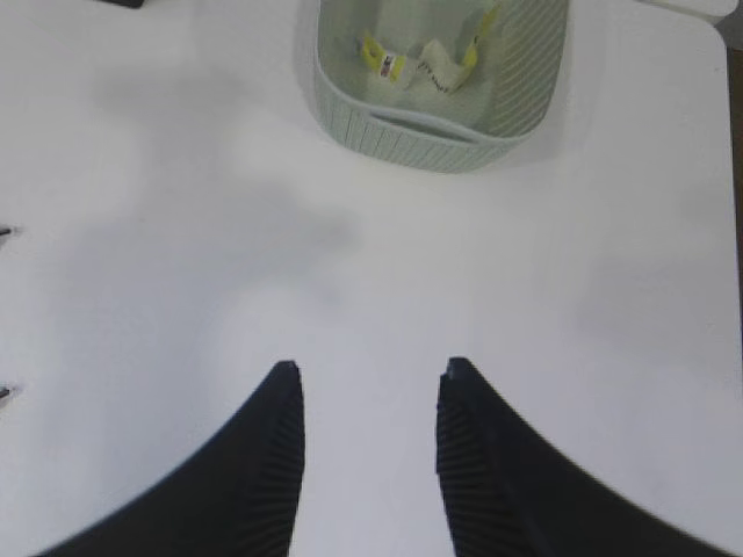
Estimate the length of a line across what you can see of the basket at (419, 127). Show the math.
True size ≈ 14.7 cm
Edges: (316, 86), (554, 86)
Size in pixels = 554 − 316 = 238 px
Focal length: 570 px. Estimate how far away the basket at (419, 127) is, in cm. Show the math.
Distance = focal length × true size / size in pixels = 570 × 14.7 / 238 = 35.2 cm
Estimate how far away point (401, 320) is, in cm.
38.7
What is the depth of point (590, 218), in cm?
43.2
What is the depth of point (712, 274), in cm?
43.7
